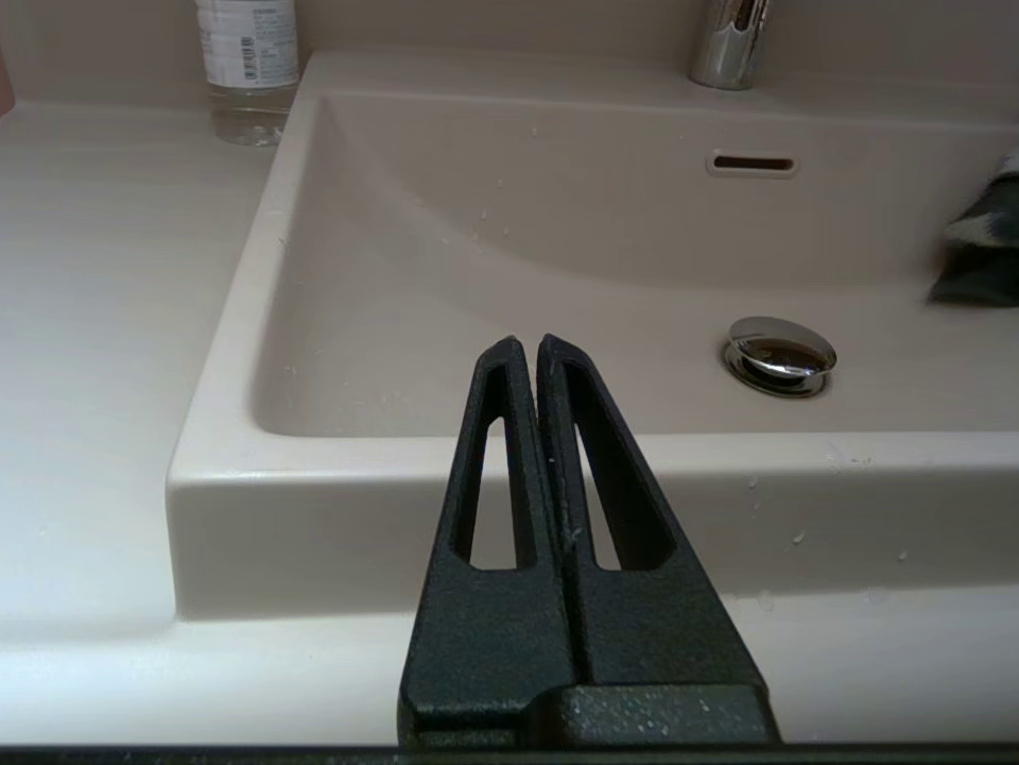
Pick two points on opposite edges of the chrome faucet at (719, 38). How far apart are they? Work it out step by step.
True size ≈ 4.3 cm
Edge pixels: (699, 34), (756, 47)
Apparent size = √((756 − 699)² + (47 − 34)²) = 58 px
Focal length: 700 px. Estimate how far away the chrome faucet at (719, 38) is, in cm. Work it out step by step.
Distance = focal length × true size / apparent size = 700 × 4.3 / 58 = 51.9 cm
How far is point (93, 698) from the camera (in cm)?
18.5
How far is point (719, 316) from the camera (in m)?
0.495
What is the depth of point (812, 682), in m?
0.202
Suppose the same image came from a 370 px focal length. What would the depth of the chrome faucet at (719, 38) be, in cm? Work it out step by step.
Distance = focal length × true size / apparent size = 370 × 4.3 / 58 = 27.4 cm
